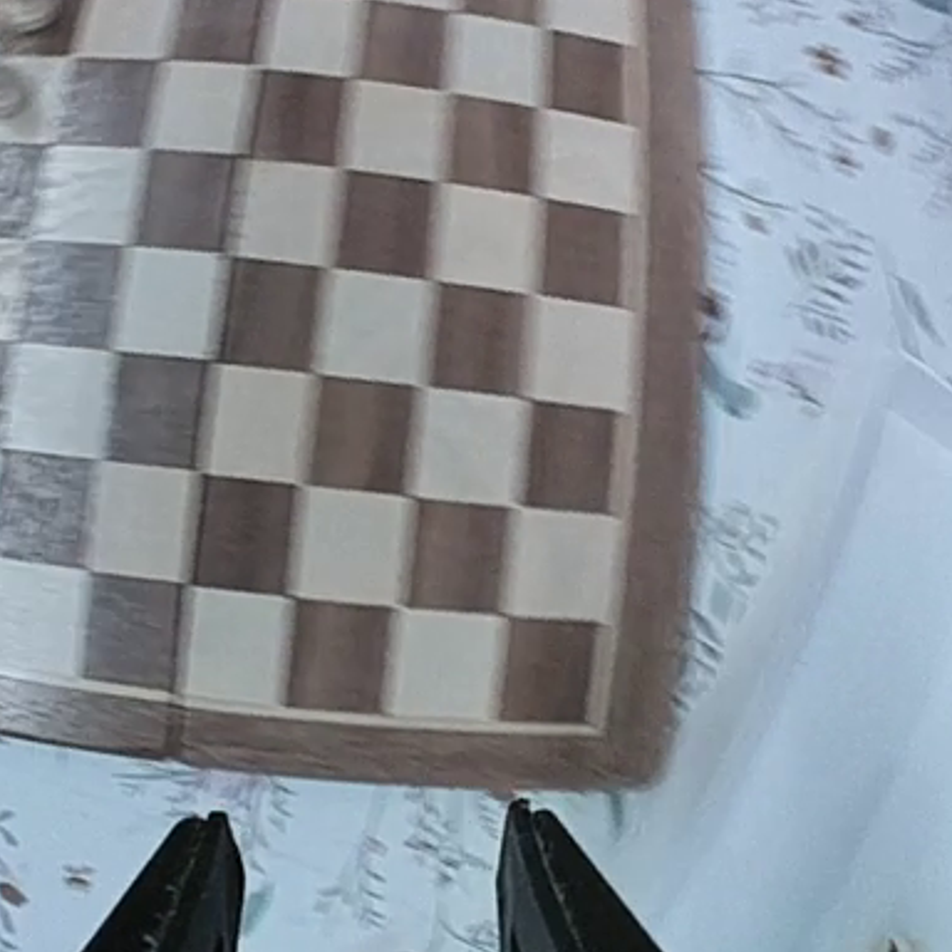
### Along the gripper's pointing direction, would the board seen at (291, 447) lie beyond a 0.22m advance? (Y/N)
N

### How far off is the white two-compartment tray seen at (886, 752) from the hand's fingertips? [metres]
0.264m

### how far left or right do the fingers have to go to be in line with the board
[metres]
0.018m to the left

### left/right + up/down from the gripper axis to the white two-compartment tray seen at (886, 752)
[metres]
0.197m to the right, 0.134m down

